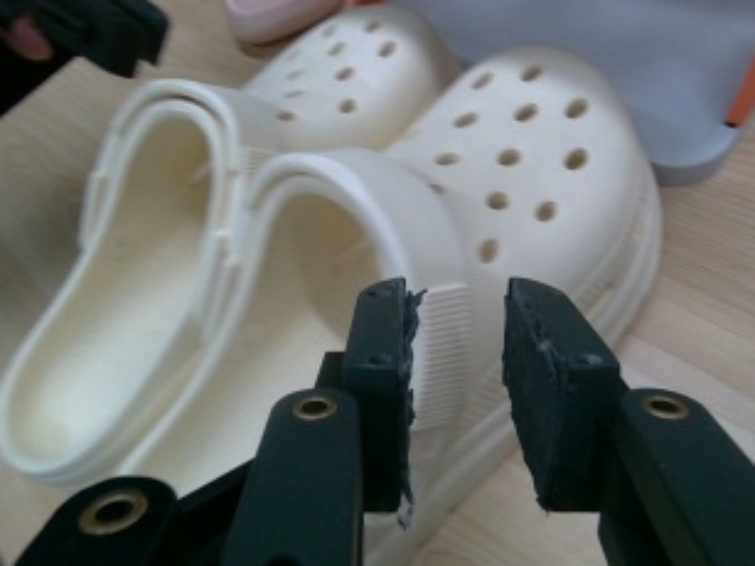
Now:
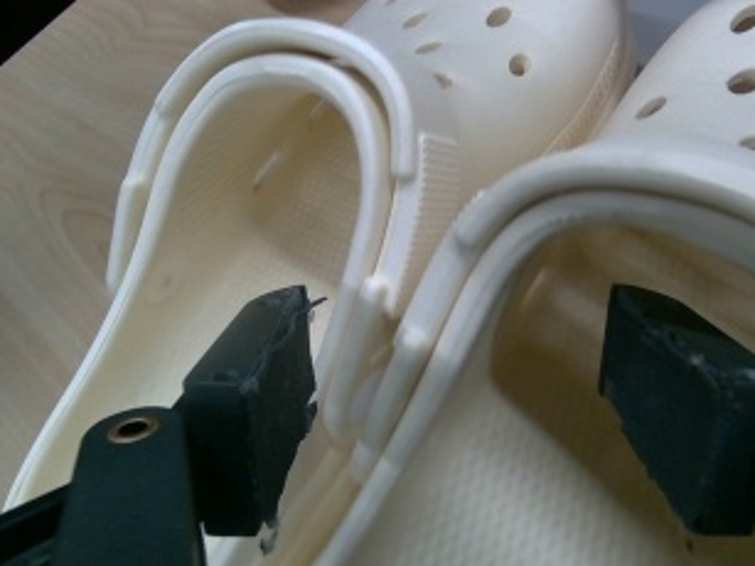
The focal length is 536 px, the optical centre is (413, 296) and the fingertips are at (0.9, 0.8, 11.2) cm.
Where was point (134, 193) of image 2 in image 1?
[100, 183]
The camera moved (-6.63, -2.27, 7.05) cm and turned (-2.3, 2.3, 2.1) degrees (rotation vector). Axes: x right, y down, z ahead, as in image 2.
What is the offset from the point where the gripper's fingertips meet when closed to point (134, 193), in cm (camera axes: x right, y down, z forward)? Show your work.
Same point in image 1: (100, 183)
Lens distortion: small
Without the rotation = (100, 183) rotated by (2.3, -2.3, -2.1) degrees = (63, 170)
Parallax in x = 63 − 134 = -71 px
Pixels from centre = 63 − 413 = -350 px
Depth = (focal length × move right − pixels from centre × move ahead) / parallax = (536 × (-6.63) − (-350) × 7.05) / (-71) = (-3553.68 − (-2467.5)) / (-71) = -1086.18 / (-71) = 15.3 cm
Right of the camera = (x − centre x) × depth / focal length = (134 − 413) × 15.3 / 536 = -8.0 cm
Down from the camera = (y − centre y) × depth / focal length = (193 − 296) × 15.3 / 536 = -2.9 cm
Offset = (right, down, depth) − fingertips = (-8.0, -2.9, 15.3) − (0.9, 0.8, 11.2) = (-8.9, -3.7, 4.1) cm
Is that point where the fingertips would close? no
